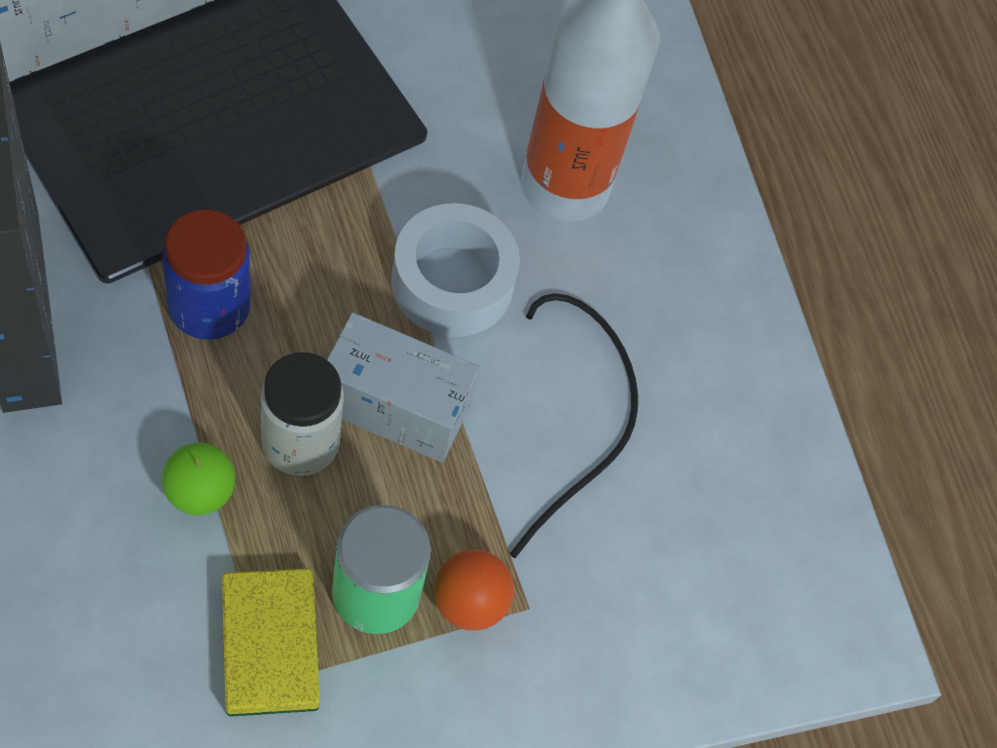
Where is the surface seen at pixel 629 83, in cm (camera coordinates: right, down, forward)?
(11.1, -24.5, 143.9)

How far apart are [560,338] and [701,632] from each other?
301 millimetres

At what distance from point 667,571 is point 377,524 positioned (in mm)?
281

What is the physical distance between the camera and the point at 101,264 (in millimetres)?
1531

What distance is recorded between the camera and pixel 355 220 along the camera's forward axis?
159.6 centimetres

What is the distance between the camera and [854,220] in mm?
2498

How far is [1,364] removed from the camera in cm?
139.2

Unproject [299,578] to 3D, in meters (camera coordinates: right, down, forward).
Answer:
(-0.164, 0.168, 1.406)

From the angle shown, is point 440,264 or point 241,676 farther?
point 440,264

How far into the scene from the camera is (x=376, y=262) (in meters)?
1.579

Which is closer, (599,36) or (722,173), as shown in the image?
(599,36)

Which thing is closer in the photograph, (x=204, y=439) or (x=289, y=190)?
(x=204, y=439)

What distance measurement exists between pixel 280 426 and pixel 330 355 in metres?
0.089

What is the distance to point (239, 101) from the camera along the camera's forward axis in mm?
1627

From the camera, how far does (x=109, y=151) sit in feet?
5.199

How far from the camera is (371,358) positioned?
1.451m

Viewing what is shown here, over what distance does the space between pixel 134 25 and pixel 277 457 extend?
474 millimetres

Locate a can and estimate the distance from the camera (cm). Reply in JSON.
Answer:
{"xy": [380, 569], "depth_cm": 132.8}
